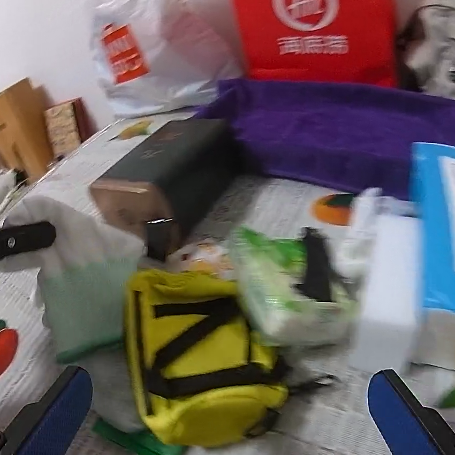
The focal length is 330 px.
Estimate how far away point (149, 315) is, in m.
0.16
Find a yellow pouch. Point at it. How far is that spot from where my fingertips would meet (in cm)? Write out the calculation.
Where the fingertips would meet: at (232, 366), depth ≈ 12.9 cm
Yellow pouch: at (209, 386), depth ≈ 14.3 cm
Ahead = object depth - fingertip depth = 14.3 - 12.9 = 1.4 cm
Right of the fingertips ≈ -1.0 cm
Down from the fingertips ≈ 1.3 cm
Straight-line distance = √(ahead² + right² + down²) = √(1.4² + (-1.0)² + 1.3²) = 2.2 cm
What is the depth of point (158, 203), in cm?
23.0
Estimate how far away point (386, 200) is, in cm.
22.2
